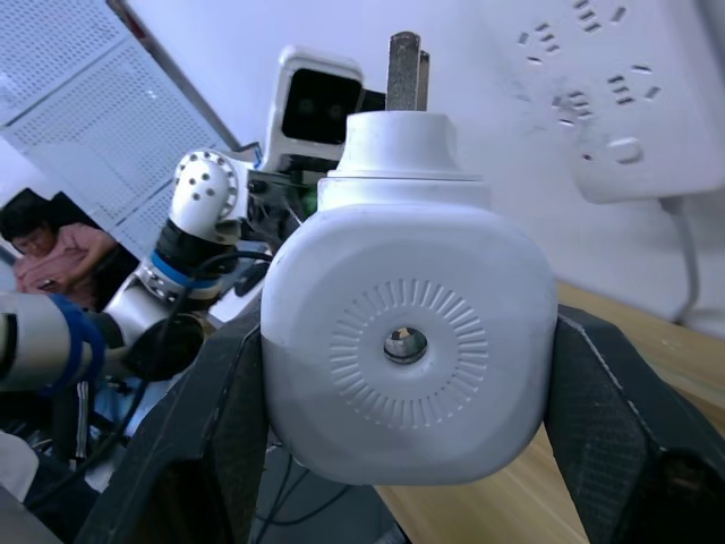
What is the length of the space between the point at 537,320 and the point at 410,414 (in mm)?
30

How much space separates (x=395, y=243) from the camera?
0.080m

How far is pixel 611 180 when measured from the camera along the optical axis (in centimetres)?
26.5

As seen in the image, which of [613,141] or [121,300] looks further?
[121,300]

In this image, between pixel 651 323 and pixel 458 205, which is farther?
pixel 651 323

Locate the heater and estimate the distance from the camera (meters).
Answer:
[408,345], 0.088 meters

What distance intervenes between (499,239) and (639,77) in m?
0.198

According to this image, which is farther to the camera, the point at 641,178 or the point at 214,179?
the point at 214,179

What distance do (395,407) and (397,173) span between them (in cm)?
4.5

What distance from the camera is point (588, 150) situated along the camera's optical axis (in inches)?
10.38

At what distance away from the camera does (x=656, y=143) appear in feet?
0.757

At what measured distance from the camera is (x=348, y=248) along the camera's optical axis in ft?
0.261

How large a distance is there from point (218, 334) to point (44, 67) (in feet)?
4.299

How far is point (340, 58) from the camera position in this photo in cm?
24.4

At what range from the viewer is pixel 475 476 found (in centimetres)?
8.8

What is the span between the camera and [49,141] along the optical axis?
108.8 centimetres

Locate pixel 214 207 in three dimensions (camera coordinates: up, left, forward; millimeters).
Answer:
(50, 113, 339)

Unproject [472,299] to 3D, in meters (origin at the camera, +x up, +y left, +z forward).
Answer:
(-0.005, -0.020, 0.082)
